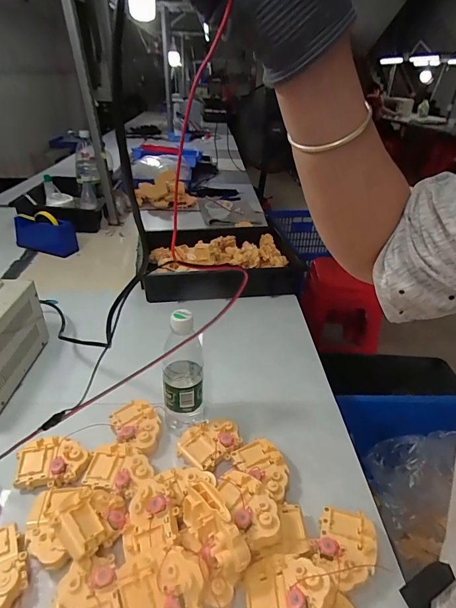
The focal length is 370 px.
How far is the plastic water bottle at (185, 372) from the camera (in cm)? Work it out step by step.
Edge pixels: (180, 308), (182, 431)
Physical span ≈ 19.2 cm
Apparent span = √((182 - 180)² + (431 - 308)²) = 123 px
Depth = focal length · physical span / apparent span = 370 · 19.2 / 123 = 57.8 cm
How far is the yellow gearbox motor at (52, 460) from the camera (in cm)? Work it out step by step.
Edge pixels: (16, 466), (90, 456)
Physical span ≈ 11.0 cm
Apparent span = √((90 - 16)² + (466 - 456)²) = 75 px
Depth = focal length · physical span / apparent span = 370 · 11.0 / 75 = 54.3 cm
